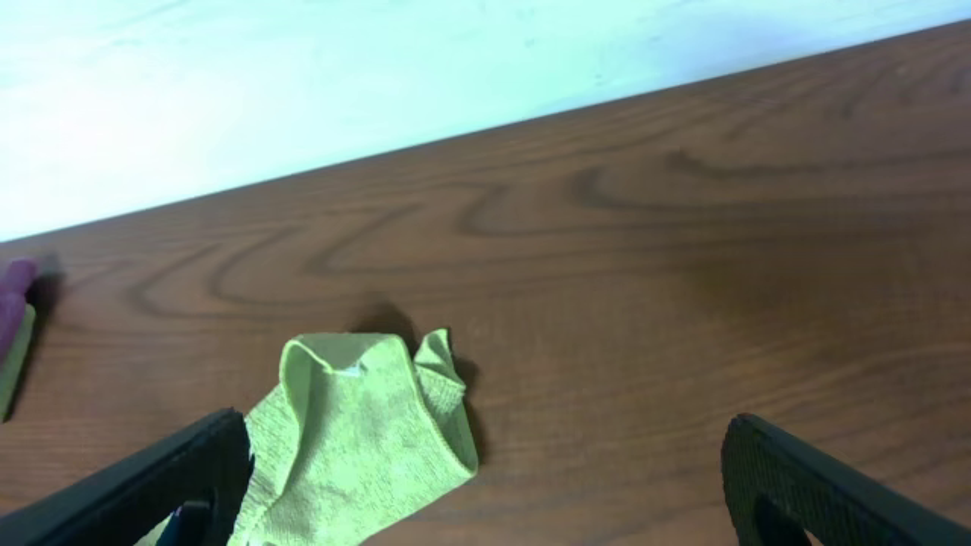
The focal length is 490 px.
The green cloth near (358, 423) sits 12.7 inches from the camera.
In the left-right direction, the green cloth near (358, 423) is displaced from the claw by 3.2 inches to the left.
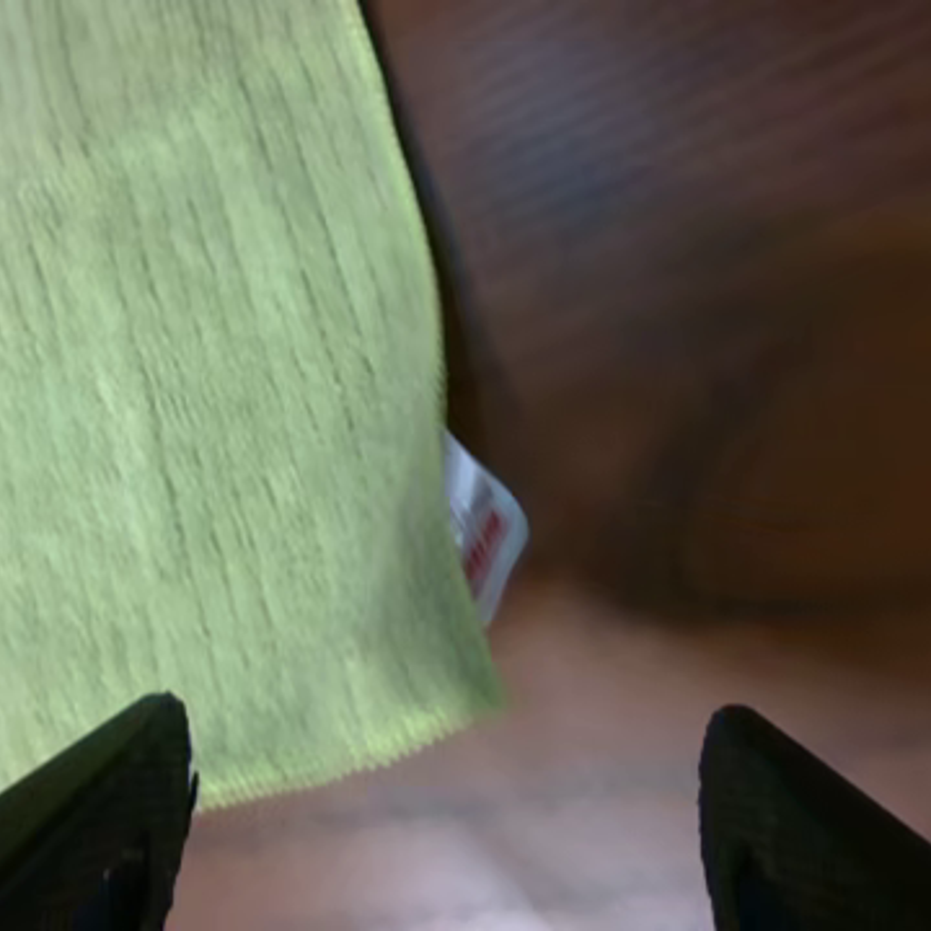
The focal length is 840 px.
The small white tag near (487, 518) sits 6.4 inches from the camera.
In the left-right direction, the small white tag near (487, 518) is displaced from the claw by 0.3 inches to the right.
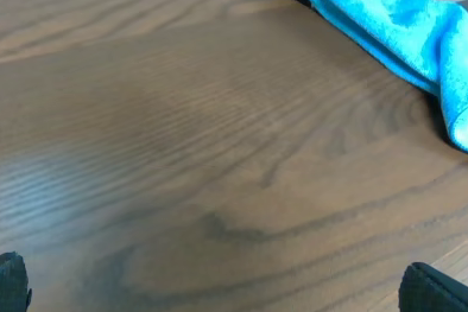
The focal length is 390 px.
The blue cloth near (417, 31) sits 14.5 inches from the camera.
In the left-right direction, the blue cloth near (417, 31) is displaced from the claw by 7.7 inches to the right.
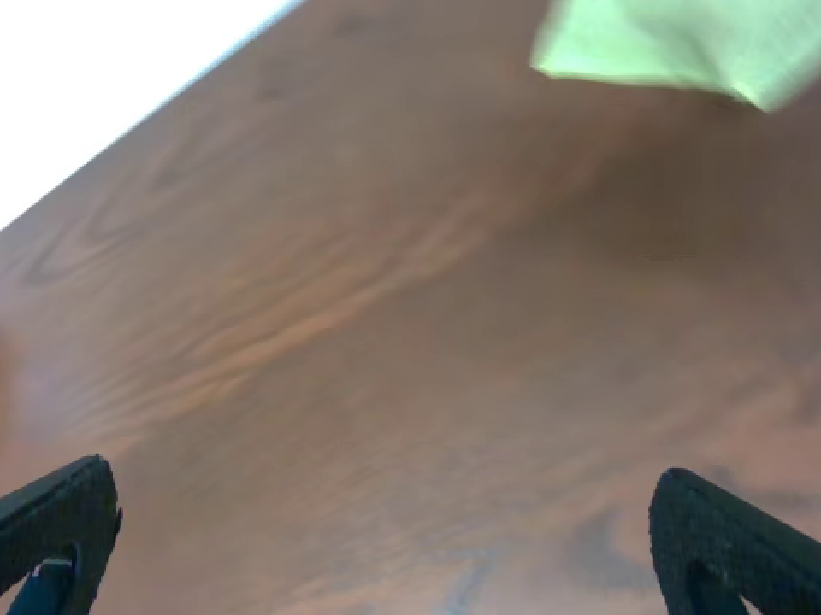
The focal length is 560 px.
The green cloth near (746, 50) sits 12.4 inches from the camera.
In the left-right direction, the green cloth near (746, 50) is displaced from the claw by 8.1 inches to the right.
